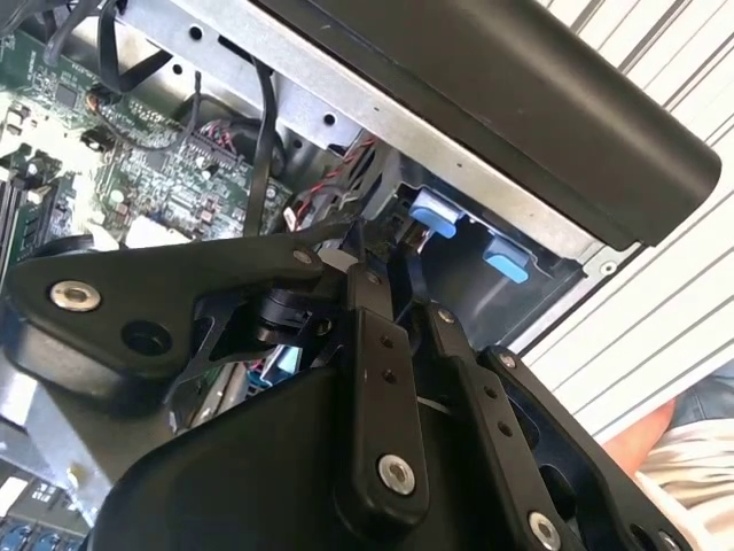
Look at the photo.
Query: The spot at pixel [436, 211] — depth?
Result: Somewhere near 15.1 centimeters.
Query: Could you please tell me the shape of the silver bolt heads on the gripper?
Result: Round.
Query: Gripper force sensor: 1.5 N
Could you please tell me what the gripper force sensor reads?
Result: 1.5 N
Query: Give me the depth of point [85, 270].
Result: 7.3 centimeters, roughly.
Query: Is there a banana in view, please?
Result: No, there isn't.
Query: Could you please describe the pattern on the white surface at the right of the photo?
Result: It has dark, parallel straight lines running across it.
